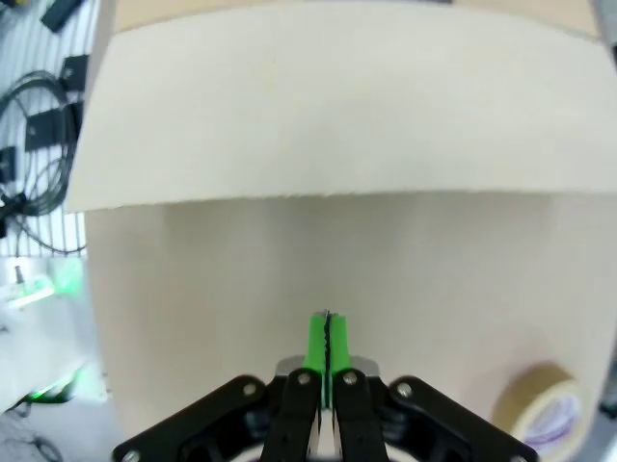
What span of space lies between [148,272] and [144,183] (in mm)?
171

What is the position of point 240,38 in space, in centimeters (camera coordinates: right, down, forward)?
(-3.7, -10.8, 16.4)

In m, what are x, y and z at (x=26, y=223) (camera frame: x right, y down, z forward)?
(-0.460, -0.025, 0.434)

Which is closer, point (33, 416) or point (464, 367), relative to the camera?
point (464, 367)

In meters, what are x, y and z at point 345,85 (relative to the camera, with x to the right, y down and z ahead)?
(0.018, -0.075, 0.158)

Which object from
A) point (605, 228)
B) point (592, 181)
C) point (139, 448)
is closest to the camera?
point (139, 448)

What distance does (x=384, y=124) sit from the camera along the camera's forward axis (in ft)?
0.50

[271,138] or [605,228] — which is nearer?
[271,138]

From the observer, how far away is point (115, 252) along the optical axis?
29.3 centimetres

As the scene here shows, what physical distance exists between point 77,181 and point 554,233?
15.29 inches

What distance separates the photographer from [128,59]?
0.17 meters

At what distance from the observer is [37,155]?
1.370ft

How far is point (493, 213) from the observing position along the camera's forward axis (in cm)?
28.6

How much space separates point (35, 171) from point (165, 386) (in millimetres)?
402

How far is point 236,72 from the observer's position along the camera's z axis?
160 millimetres

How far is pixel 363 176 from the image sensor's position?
0.486ft

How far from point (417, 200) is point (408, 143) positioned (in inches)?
5.65

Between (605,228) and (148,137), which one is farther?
(605,228)

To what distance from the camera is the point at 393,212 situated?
0.29 meters

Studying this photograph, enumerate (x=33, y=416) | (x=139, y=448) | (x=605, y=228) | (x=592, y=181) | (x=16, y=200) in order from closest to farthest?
(x=139, y=448) → (x=592, y=181) → (x=605, y=228) → (x=16, y=200) → (x=33, y=416)

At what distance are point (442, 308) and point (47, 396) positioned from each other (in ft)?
1.97

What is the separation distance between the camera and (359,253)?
292 mm

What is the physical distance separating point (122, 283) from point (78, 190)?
173mm
